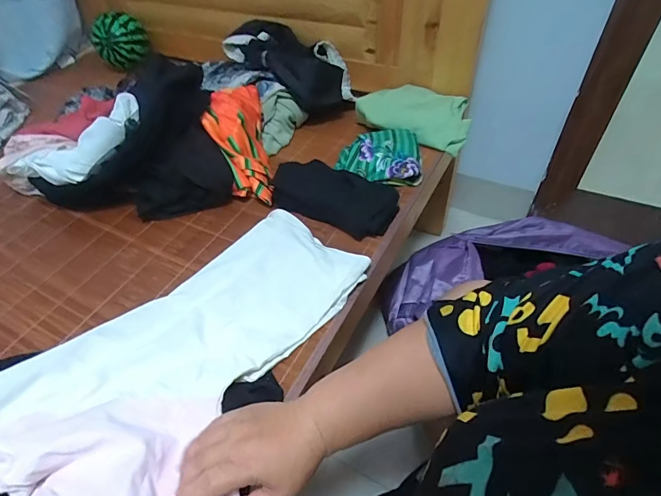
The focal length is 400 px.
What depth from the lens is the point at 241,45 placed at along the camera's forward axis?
0.964m

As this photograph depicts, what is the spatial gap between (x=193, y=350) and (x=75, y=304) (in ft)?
0.813

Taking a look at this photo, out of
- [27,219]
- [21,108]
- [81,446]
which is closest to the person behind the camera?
[81,446]

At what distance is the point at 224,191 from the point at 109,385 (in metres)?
0.366

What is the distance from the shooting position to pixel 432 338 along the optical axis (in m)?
0.368

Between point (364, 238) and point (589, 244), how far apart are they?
52.4 centimetres

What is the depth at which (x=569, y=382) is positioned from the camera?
10.01 inches

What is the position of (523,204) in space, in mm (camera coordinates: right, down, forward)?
(577, -132, 1197)

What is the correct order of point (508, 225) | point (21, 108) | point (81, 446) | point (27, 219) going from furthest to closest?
point (21, 108), point (508, 225), point (27, 219), point (81, 446)

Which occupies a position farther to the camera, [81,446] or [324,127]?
[324,127]

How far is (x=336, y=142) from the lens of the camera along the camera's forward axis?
0.839 m

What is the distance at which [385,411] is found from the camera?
1.194 ft

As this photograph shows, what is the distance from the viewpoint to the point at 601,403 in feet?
0.718

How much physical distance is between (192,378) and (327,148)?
54.3cm

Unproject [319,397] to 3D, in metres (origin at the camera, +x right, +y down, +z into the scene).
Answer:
(-0.010, 0.141, 0.378)

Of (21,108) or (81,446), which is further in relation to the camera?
(21,108)

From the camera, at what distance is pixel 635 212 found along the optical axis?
1386 mm

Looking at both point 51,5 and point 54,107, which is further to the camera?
point 51,5

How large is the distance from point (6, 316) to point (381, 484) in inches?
27.30

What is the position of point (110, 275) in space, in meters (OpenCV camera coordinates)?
(-0.345, 0.043, 0.617)

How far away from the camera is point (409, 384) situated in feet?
1.195

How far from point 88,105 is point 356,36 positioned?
0.579m

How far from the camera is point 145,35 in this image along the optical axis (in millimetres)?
1154
